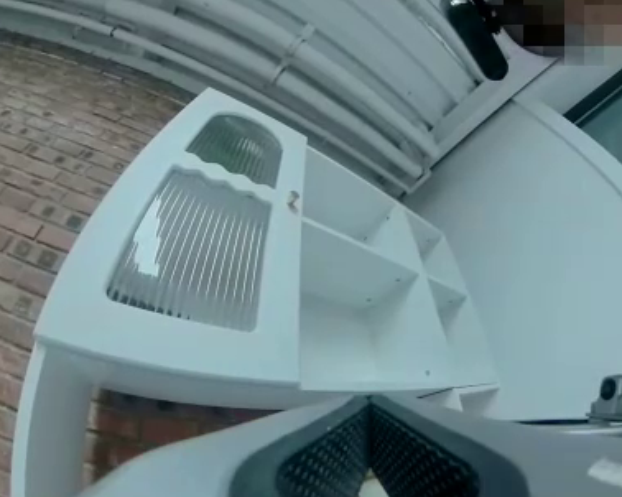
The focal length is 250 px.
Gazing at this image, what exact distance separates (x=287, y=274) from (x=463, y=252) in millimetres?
1167

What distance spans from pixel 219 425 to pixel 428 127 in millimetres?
1980

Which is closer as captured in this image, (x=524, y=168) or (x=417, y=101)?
(x=524, y=168)

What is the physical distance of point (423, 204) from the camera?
1.586 m

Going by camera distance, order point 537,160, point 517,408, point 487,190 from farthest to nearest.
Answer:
point 487,190 > point 537,160 > point 517,408

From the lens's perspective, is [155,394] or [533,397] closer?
[155,394]

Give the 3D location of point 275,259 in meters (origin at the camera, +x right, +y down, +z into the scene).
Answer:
(-0.056, 0.016, 0.397)

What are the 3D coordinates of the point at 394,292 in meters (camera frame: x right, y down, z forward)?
(0.252, 0.132, 0.717)

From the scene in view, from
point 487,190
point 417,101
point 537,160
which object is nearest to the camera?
point 537,160

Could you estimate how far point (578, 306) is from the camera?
59.7 centimetres

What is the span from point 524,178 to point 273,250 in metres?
1.327

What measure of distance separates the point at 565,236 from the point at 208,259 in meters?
1.265

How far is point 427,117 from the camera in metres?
1.536

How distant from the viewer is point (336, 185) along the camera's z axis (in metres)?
0.808

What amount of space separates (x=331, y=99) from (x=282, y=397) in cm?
134.2

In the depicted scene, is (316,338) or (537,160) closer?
(316,338)

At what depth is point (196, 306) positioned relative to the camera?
300 mm

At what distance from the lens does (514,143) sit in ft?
3.564

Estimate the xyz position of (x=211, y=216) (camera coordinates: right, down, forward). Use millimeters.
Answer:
(-156, -51, 388)

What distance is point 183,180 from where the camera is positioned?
39.5 cm

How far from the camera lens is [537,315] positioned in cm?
73.4

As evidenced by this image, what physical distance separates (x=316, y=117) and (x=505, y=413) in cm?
150.9

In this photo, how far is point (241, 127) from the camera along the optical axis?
57.1 centimetres
